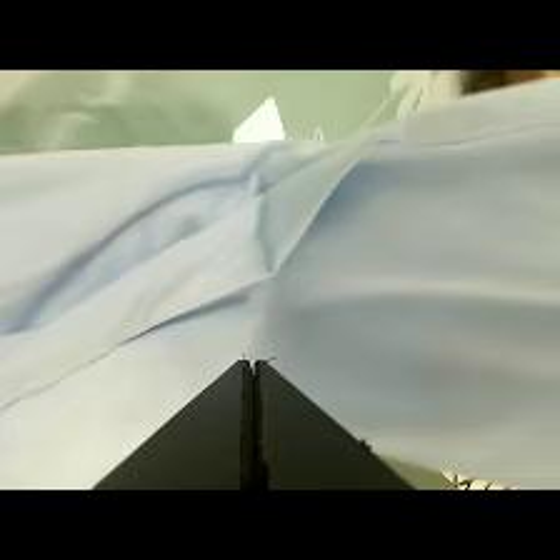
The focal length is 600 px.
Question: Is the point at (88, 466) at a shallower depth than the point at (81, 93)? (Y/N)
Answer: N.

Question: Please tell me the depth of the point at (103, 106) as seen from the camera. Measure in centimeters.
Answer: 24.0

Question: How far off is the point at (111, 188) from whoever took this picture (centimeters)?
Answer: 25.9

Question: At what distance from the camera does the point at (358, 88) appear (centimeters)?
Answer: 36.5

